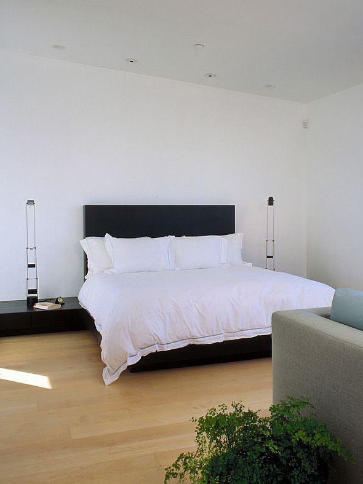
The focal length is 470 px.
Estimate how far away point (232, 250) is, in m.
5.398
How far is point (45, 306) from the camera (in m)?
4.652
